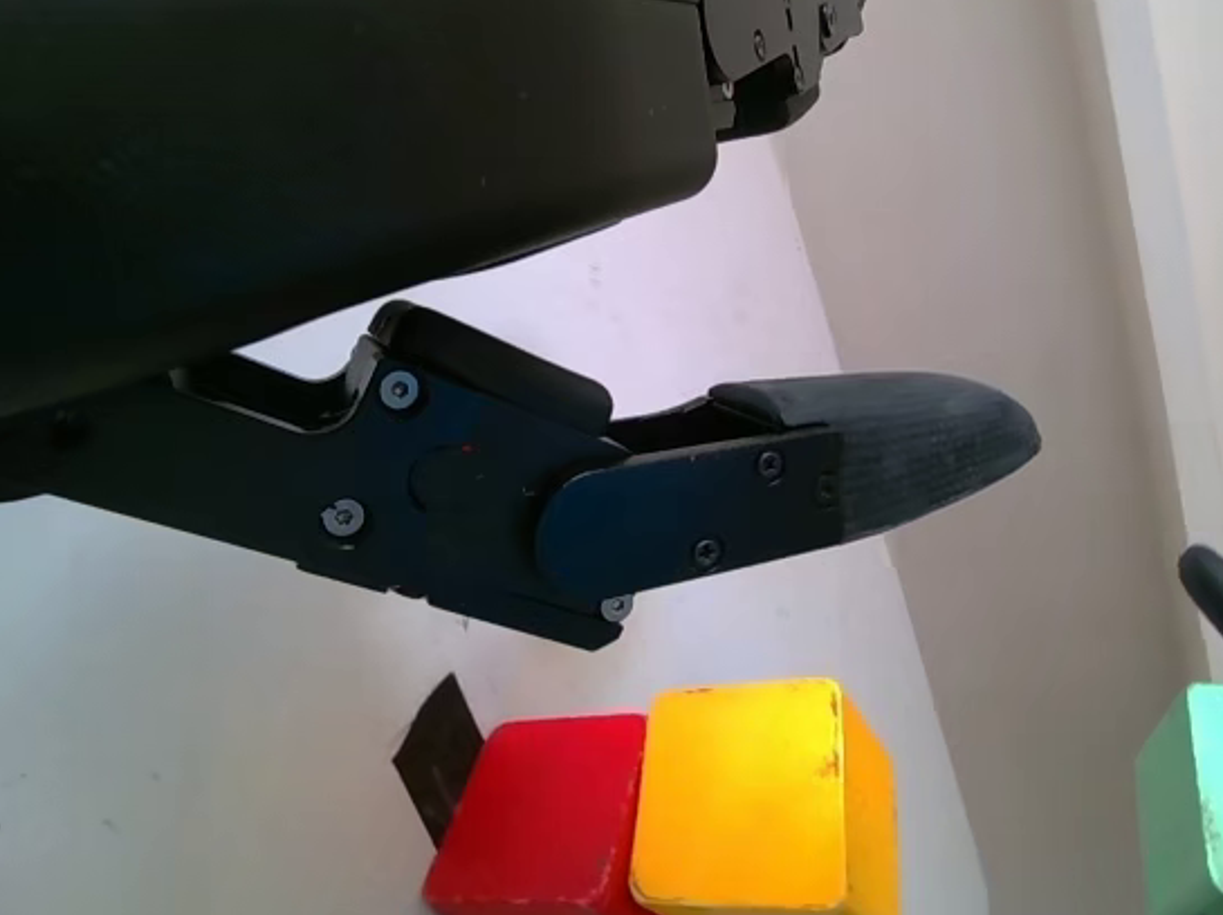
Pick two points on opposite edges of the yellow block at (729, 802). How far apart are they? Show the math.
Real span ≈ 5.7 cm
Endpoints: (640, 802), (894, 802)
Span in the image = 894 - 640 = 254 px
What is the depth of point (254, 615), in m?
0.167
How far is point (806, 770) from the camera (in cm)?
17.5
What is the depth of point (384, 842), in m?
0.181
